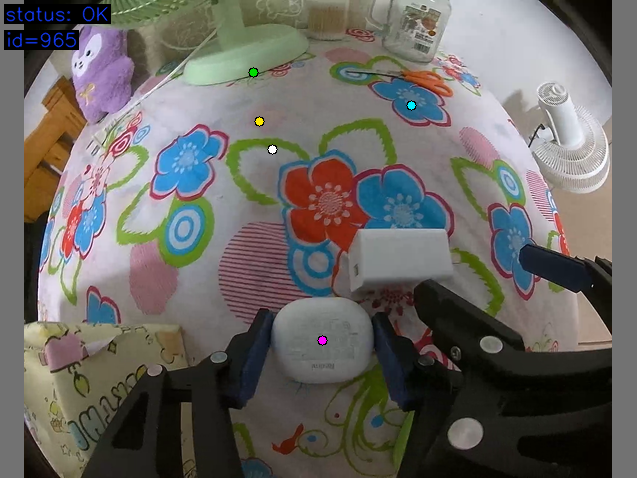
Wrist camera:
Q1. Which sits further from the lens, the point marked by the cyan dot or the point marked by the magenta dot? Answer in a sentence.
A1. The point marked by the cyan dot is further.

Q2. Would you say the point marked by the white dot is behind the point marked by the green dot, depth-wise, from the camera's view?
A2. no

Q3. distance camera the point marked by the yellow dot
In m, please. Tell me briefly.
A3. Approximately 0.160 m.

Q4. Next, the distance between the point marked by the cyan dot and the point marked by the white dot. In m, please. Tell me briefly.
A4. About 0.142 m apart.

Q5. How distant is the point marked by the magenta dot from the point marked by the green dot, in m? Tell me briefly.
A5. About 0.265 m, straight-line.

